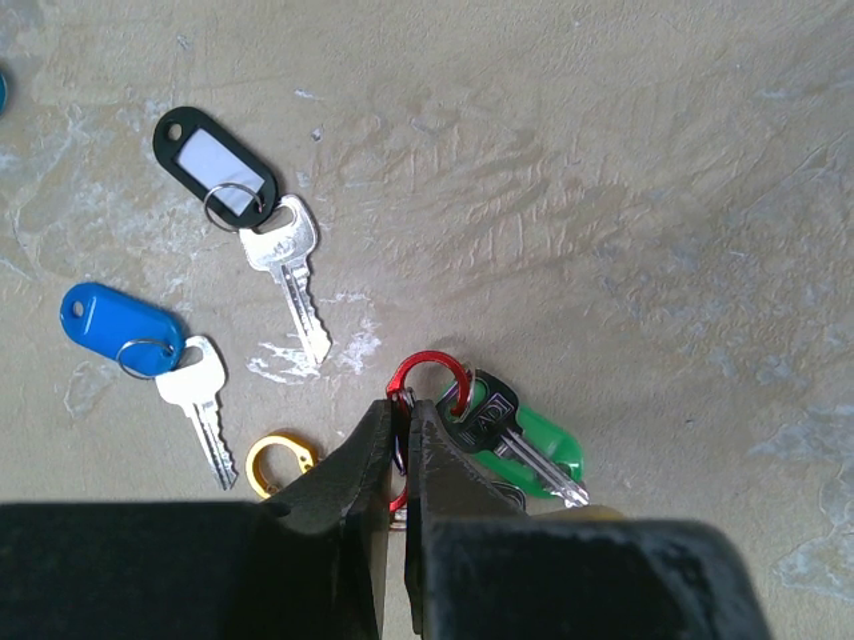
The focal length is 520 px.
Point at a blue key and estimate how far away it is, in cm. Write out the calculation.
Position in the image: (120, 327)
Endpoints: (106, 357), (136, 300)
Apparent size = √((136 - 106)² + (357 - 300)²) = 64 px
Real size ≈ 2.3 cm
Depth = focal length × real size / apparent size = 520 × 2.3 / 64 = 18.7 cm
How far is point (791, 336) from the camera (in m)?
0.142
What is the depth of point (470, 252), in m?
0.155
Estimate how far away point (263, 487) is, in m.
0.171
